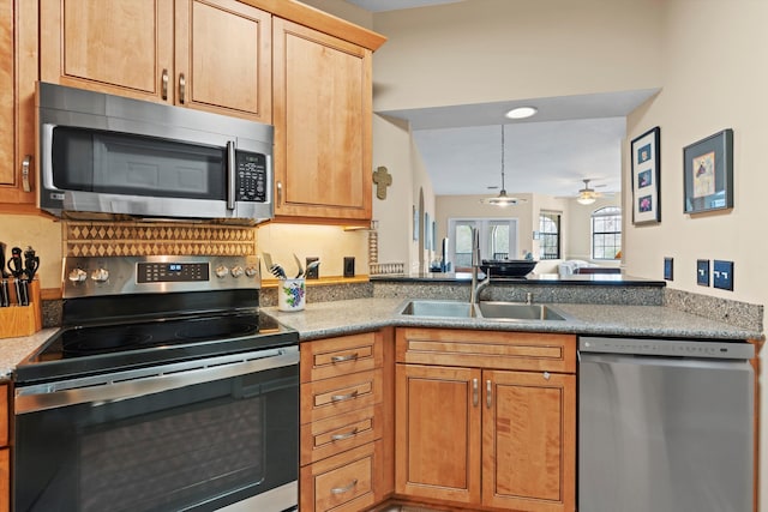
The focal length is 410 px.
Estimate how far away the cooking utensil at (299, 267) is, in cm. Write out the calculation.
Edges: (295, 254), (297, 278)
True size parallel to the image plane ≈ 12.4 cm
Apparent size = sqrt((297 - 295)^2 + (278 - 254)^2) = 24 px
Distance from the camera = focal length * true size / apparent size = 410 * 12.4 / 24 = 211.8 cm
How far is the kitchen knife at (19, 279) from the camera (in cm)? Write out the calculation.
Edges: (12, 248), (23, 305)
True size parallel to the image plane ≈ 20.3 cm
Apparent size = sqrt((23 - 12)^2 + (305 - 248)^2) = 58 px
Distance from the camera = focal length * true size / apparent size = 410 * 20.3 / 58 = 143.5 cm
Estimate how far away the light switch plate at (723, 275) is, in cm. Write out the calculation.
Edges: (723, 260), (723, 290)
True size parallel to the image plane ≈ 11.9 cm
Apparent size = 290 - 260 = 30 px
Distance from the camera = focal length * true size / apparent size = 410 * 11.9 / 30 = 162.6 cm
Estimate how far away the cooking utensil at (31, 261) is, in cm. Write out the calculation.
Edges: (31, 246), (31, 281)
True size parallel to the image plane ≈ 12.3 cm
Apparent size = 281 - 246 = 35 px
Distance from the camera = focal length * true size / apparent size = 410 * 12.3 / 35 = 144.1 cm
